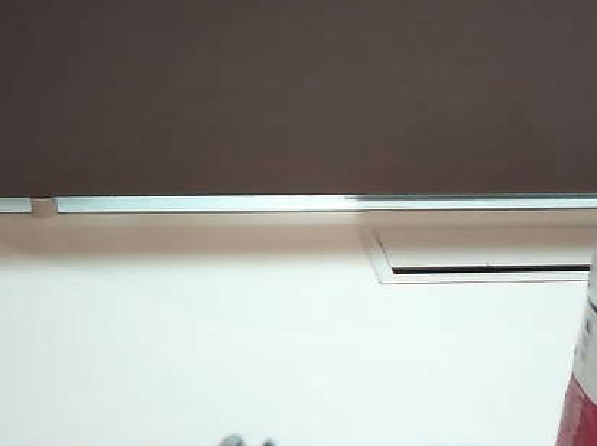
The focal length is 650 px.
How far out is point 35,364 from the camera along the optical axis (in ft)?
1.409

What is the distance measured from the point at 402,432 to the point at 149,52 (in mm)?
390

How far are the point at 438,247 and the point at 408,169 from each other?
9.4 cm

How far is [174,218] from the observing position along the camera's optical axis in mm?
648

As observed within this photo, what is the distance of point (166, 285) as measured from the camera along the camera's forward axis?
52.8cm

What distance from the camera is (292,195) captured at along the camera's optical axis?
0.658 metres

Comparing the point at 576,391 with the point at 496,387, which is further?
the point at 496,387

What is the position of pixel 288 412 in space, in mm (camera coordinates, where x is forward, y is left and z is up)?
(389, 6, -111)

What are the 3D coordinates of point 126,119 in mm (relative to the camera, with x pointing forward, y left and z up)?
(610, 159, 97)

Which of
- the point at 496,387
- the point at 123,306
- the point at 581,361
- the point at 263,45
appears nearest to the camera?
the point at 581,361

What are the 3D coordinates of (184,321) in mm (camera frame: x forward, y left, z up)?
(480, 83, -71)

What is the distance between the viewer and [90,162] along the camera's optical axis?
0.628 meters

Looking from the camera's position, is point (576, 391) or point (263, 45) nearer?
point (576, 391)

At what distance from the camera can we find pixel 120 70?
1.929 feet

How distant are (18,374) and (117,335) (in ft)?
0.220

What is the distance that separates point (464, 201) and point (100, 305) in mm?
382

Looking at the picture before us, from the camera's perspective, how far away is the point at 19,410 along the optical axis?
38.9cm

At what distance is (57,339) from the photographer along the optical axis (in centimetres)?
45.6

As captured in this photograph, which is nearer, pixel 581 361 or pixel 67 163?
pixel 581 361

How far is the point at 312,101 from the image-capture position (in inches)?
24.03

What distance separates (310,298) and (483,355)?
0.452 feet

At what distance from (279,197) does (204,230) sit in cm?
8.7

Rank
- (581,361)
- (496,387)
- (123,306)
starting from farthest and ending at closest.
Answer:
(123,306) > (496,387) > (581,361)
